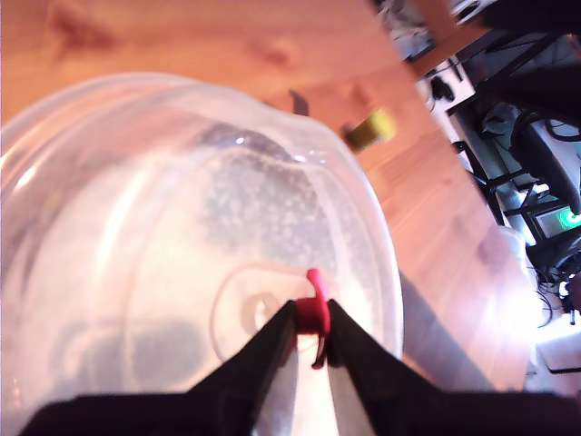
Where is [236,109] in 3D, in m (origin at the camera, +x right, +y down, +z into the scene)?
(-0.045, -0.082, 0.289)

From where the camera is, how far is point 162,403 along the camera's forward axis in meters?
0.057

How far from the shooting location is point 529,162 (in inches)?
88.66

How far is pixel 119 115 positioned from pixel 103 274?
94 mm

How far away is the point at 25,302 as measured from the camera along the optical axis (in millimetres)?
149

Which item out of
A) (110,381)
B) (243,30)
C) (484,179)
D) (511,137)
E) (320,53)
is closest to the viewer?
(110,381)

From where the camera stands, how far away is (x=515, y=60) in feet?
9.160

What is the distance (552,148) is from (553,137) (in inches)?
4.00

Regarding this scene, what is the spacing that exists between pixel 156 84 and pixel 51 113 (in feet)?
0.227

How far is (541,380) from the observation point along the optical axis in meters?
2.460

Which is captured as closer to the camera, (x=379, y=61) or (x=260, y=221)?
(x=260, y=221)

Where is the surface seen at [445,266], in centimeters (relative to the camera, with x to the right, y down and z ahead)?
(14.6, 4.1, 41.5)

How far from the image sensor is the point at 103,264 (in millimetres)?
178

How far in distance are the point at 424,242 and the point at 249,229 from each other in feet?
0.728

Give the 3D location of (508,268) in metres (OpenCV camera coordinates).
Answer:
(0.265, 0.054, 0.526)

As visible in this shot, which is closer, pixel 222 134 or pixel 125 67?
pixel 125 67

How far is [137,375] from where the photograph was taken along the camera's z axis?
0.166m

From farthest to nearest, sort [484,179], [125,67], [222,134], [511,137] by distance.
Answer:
1. [484,179]
2. [511,137]
3. [222,134]
4. [125,67]

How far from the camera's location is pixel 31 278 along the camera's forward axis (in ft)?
0.505

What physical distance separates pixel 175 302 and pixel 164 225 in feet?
0.135

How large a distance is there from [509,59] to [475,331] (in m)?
2.994

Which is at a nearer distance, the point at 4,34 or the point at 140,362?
the point at 140,362

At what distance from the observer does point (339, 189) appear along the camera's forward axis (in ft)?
1.081
